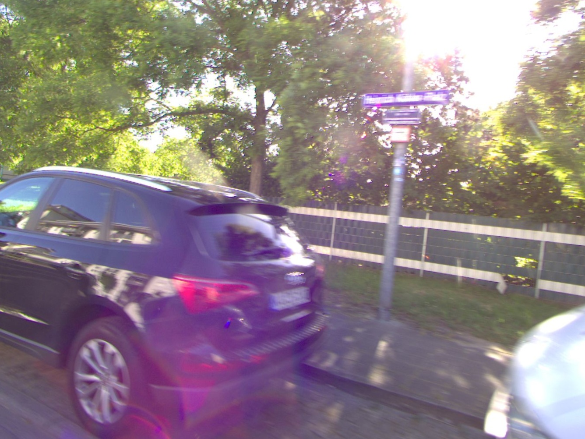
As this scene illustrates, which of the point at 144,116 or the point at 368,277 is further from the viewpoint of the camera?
the point at 144,116

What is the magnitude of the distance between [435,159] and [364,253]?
2998mm

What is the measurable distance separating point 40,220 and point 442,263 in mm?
9047

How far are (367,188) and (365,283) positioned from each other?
397 centimetres

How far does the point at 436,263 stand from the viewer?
10443mm

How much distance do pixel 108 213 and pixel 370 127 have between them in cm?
527

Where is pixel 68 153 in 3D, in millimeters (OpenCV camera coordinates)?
(-5267, -1494, 10261)

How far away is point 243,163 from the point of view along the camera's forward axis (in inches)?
579

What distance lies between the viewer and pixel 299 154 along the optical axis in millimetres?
6365

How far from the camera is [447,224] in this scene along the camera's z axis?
406 inches

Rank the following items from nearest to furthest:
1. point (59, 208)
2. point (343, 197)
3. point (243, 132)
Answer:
point (59, 208), point (243, 132), point (343, 197)

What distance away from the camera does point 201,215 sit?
2791 mm

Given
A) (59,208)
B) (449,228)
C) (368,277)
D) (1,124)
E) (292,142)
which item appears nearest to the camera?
(59,208)

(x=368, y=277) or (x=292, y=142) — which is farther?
(x=368, y=277)

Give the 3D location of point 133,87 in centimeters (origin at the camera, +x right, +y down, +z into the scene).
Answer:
(-249, -199, 686)

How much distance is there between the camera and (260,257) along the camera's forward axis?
9.55ft

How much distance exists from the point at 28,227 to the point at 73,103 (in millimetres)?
7262

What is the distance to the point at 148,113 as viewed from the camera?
11.4 metres

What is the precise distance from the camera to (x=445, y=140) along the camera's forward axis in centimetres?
1183

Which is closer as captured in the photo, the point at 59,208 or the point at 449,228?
the point at 59,208

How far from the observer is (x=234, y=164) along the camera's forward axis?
1381 centimetres

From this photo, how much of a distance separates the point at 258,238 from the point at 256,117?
7.53 meters

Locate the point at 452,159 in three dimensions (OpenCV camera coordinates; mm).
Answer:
(3892, -1387, 10423)
